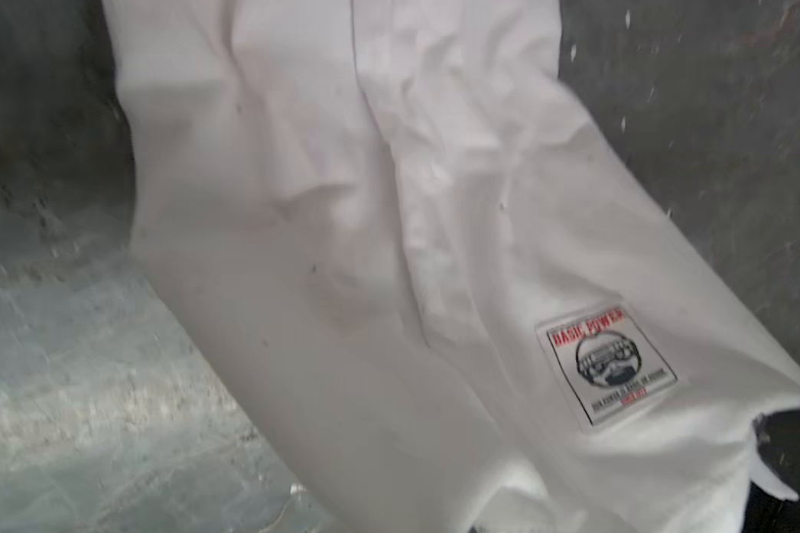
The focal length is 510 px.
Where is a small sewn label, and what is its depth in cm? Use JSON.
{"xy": [617, 371], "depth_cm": 16.8}
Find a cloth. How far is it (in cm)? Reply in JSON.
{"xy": [443, 300], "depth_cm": 18.6}
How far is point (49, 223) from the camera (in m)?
0.167
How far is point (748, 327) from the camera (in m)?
0.175
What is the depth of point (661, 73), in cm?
32.7
